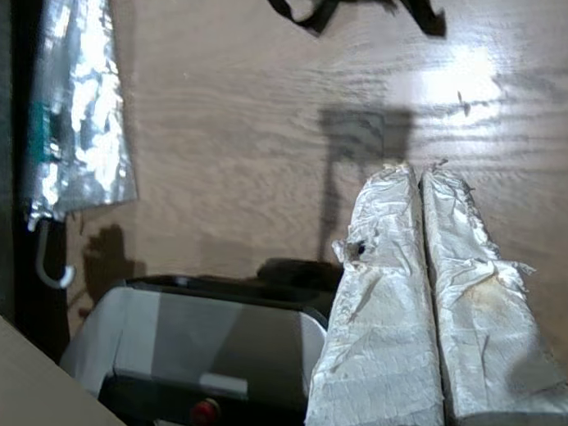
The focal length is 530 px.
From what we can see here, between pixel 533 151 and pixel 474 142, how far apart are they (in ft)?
0.242

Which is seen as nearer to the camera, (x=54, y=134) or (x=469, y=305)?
(x=469, y=305)

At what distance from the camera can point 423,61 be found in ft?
2.191

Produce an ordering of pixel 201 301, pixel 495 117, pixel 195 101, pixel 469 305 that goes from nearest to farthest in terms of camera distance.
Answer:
pixel 469 305
pixel 201 301
pixel 495 117
pixel 195 101

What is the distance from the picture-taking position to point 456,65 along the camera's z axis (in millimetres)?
648

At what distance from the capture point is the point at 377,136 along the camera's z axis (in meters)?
0.707

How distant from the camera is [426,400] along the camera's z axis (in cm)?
6.7

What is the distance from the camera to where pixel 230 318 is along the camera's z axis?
21.19 inches

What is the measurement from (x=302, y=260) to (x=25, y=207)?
18.17 inches

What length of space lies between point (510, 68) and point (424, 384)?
639mm

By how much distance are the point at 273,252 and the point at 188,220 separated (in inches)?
6.21

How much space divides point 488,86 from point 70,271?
2.487 feet

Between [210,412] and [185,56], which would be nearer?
[210,412]

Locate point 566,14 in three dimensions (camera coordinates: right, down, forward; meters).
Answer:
(0.334, -0.238, 0.580)

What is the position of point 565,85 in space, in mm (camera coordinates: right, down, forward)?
(336, -154, 588)

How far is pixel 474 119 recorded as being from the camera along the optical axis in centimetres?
64.2

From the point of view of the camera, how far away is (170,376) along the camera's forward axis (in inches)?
22.88

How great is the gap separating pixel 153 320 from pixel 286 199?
0.277 metres

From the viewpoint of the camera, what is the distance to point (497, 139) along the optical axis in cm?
63.1

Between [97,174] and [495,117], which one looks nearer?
[495,117]

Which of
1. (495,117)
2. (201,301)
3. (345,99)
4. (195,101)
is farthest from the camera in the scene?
(195,101)

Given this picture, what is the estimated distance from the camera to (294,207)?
0.775m

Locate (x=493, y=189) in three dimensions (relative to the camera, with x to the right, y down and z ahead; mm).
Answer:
(265, -29, 638)
